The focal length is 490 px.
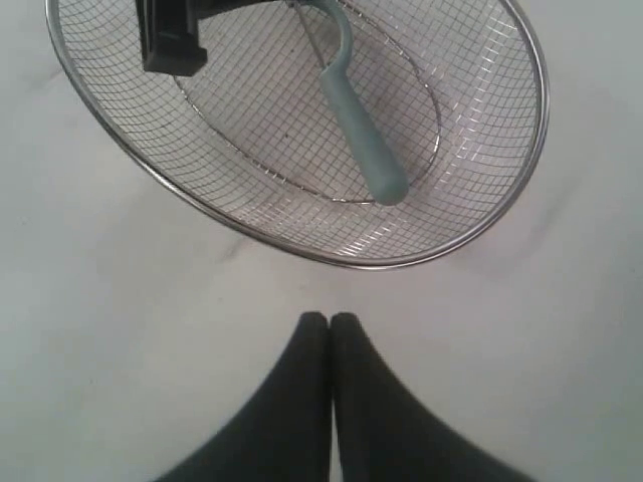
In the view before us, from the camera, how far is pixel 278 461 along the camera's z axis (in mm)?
63

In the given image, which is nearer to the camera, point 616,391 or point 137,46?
point 616,391

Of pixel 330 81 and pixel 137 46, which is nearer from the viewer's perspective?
pixel 330 81

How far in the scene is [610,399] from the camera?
1.005 feet

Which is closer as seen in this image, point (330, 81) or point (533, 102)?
point (533, 102)

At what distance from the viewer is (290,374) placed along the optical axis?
0.291ft

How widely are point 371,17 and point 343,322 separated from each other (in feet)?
0.952

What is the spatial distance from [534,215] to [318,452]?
0.960 ft

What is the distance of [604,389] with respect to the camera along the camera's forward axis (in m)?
0.308

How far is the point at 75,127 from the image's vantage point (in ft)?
1.161

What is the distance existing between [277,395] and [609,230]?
307mm

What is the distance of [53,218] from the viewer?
1.132 feet

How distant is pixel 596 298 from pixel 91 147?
1.153ft

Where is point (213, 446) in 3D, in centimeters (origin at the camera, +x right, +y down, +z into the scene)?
(-1.5, 3.1, 6.8)

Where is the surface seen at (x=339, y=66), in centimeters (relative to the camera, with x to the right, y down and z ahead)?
(1.2, -10.1, 32.3)

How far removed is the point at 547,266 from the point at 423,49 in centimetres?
16.5

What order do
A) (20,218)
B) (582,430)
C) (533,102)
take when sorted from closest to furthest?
(533,102) → (582,430) → (20,218)

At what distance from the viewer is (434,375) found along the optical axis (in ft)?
1.030

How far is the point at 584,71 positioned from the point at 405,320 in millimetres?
204

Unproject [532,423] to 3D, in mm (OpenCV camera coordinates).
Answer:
(131, 124, 307)

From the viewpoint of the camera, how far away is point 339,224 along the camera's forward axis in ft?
1.089

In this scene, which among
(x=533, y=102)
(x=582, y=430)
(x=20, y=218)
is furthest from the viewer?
(x=20, y=218)

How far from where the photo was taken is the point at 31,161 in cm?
35.2
